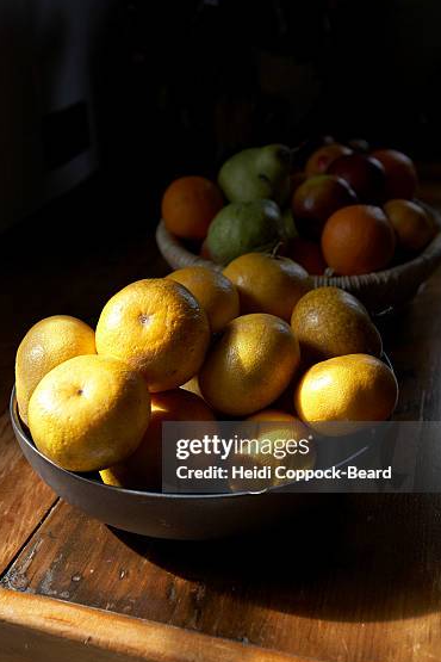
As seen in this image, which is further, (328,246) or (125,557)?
(328,246)

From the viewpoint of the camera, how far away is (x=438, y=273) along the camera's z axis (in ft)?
3.74

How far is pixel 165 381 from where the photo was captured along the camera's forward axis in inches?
21.3

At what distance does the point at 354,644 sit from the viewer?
489 mm

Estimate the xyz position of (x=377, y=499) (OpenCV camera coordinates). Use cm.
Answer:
(13, 14, 63)

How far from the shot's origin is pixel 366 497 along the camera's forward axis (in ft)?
2.07

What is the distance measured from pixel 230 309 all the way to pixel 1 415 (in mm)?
316

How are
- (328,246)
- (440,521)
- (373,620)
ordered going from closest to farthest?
(373,620) → (440,521) → (328,246)

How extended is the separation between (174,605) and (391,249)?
1.73 feet

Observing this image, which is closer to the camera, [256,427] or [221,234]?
[256,427]

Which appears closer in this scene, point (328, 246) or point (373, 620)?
point (373, 620)

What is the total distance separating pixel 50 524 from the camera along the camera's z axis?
61cm

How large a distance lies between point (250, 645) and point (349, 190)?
64cm

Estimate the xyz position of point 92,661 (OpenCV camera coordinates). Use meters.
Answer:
(-0.09, 0.23, 0.52)

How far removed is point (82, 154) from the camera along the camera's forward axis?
178cm

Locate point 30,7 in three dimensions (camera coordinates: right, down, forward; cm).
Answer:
(-38, -65, 148)

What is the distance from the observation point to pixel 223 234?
0.92 meters

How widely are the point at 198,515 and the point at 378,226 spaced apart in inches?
19.5

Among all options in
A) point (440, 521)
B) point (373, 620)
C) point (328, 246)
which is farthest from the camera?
point (328, 246)

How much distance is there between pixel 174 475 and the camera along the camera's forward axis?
52 cm

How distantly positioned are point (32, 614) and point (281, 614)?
0.18m

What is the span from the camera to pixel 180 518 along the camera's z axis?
50 centimetres

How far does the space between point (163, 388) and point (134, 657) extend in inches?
7.3
